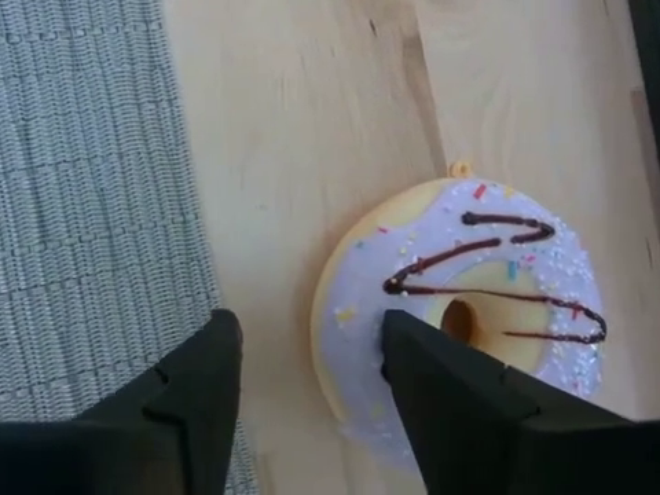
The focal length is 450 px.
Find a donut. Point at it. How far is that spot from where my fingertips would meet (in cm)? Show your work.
Where the fingertips would meet: at (314, 326), depth: about 10.9 cm
Donut: at (459, 255), depth: about 11.2 cm
Forward = object depth - fingertip depth = 11.2 - 10.9 = 0.3 cm
Right of the fingertips: about 3.7 cm
Down from the fingertips: about -1.7 cm
Straight-line distance = sqrt(forward^2 + right^2 + down^2) = sqrt(0.3^2 + 3.7^2 + (-1.7)^2) = 4.1 cm
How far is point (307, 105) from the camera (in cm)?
12.8
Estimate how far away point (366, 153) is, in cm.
13.2
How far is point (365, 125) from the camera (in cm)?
13.2
